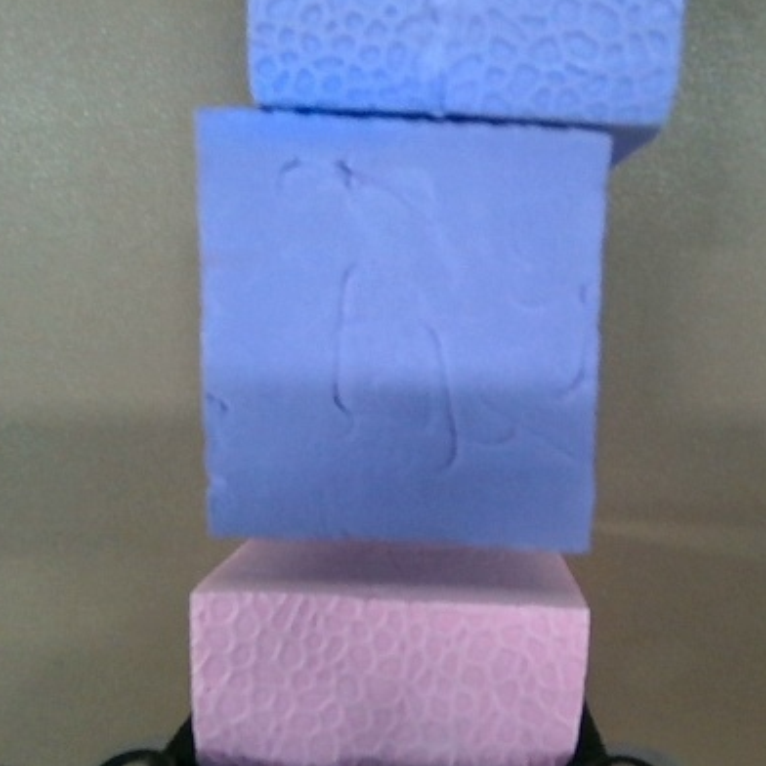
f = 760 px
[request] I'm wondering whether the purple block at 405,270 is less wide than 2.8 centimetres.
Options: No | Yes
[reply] No
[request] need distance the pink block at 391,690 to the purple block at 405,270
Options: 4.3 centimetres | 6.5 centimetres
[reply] 6.5 centimetres
